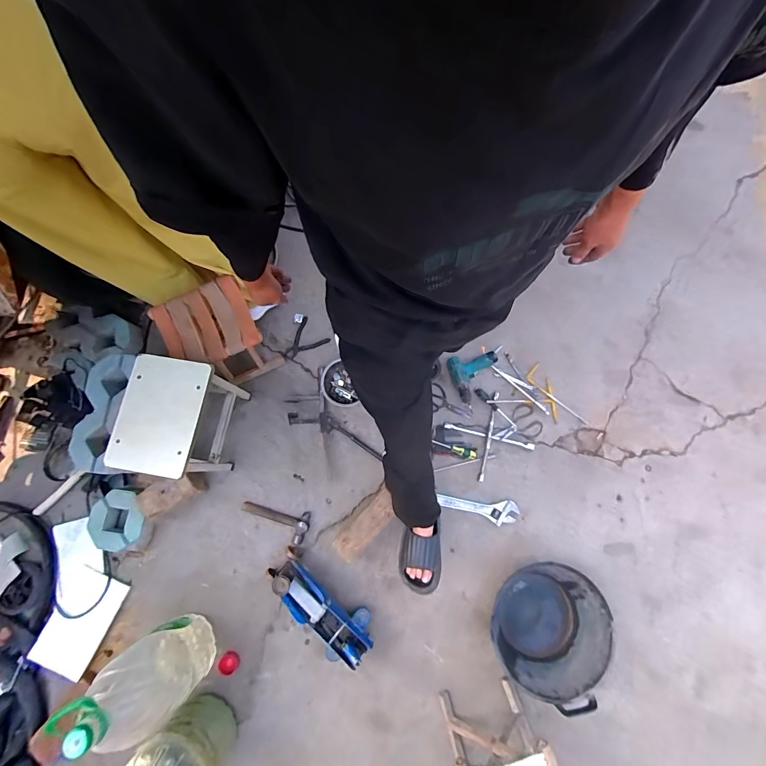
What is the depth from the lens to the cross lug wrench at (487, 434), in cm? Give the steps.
Opposite edges: (442, 425), (534, 448)
Real size parallel to the image plane ≈ 35.2 cm
Apparent size = √((534 − 442)² + (448 − 425)²) = 95 px
Focal length ≈ 360 px
Depth = focal length × real size / apparent size = 360 × 35.2 / 95 = 133.4 cm
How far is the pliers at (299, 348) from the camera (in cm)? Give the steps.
Opposite edges: (304, 315), (291, 360)
Real size parallel to the image plane ≈ 19.1 cm
Apparent size = √((304 − 291)² + (360 − 315)²) = 47 px
Depth = focal length × real size / apparent size = 360 × 19.1 / 47 = 146.3 cm
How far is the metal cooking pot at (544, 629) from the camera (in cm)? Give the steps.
Opposite edges: (564, 564), (564, 715)
Real size parallel to the image plane ≈ 47.9 cm
Apparent size = 715 − 564 = 151 px
Depth = focal length × real size / apparent size = 360 × 47.9 / 151 = 114.2 cm
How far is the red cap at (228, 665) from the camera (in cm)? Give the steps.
Opposite edges: (228, 650), (228, 676)
Real size parallel to the image plane ≈ 8.4 cm
Apparent size = 676 − 650 = 26 px
Depth = focal length × real size / apparent size = 360 × 8.4 / 26 = 116.3 cm
